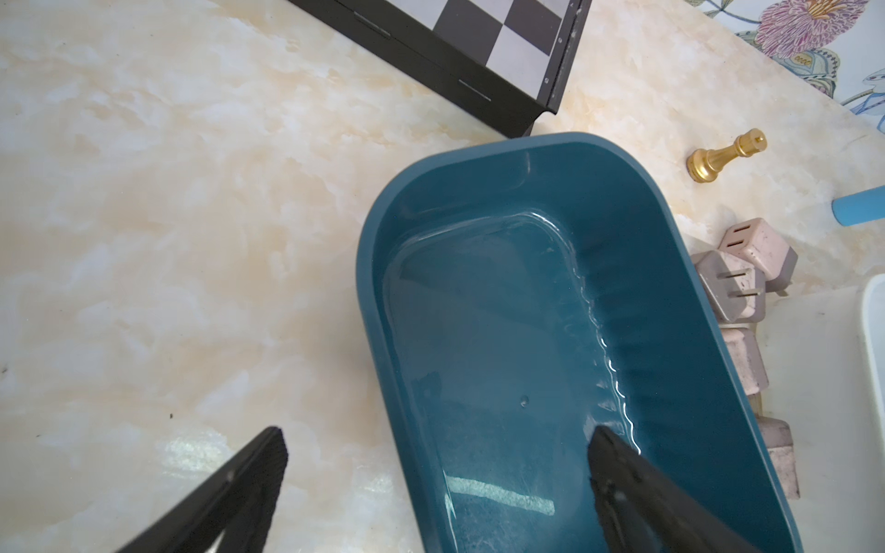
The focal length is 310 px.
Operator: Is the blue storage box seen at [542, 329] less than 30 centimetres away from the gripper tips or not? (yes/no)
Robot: Yes.
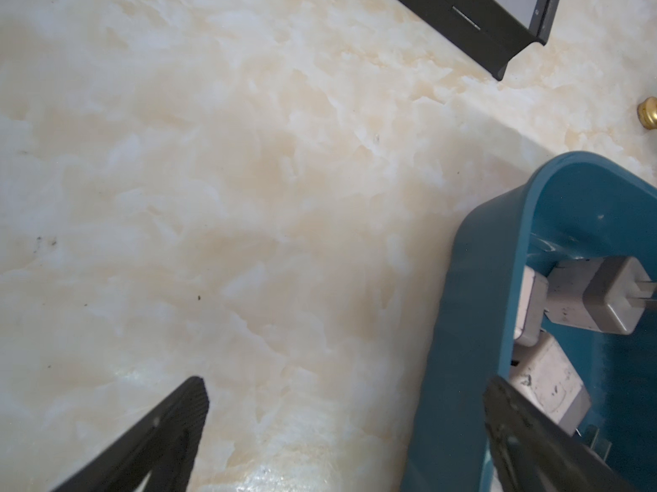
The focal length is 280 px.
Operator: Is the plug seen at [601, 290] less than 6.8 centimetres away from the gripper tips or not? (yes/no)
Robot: No.
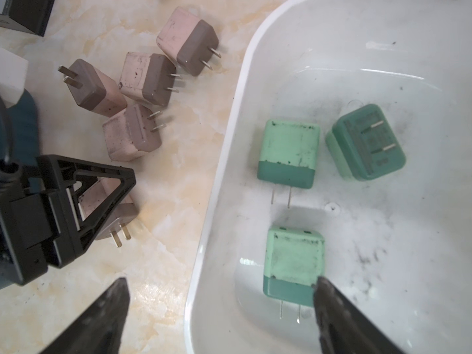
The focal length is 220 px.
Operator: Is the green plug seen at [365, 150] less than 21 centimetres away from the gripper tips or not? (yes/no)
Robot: Yes.
